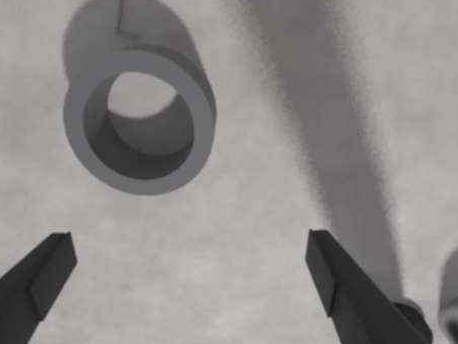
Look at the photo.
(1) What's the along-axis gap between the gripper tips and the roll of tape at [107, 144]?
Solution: 129 mm
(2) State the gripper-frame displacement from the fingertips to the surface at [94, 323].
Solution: 133 mm left; 233 mm down; 160 mm forward
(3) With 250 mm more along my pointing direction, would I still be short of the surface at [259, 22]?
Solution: No
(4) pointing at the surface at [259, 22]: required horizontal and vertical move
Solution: 42 mm right; 83 mm up
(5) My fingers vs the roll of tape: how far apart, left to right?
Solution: 74 mm left
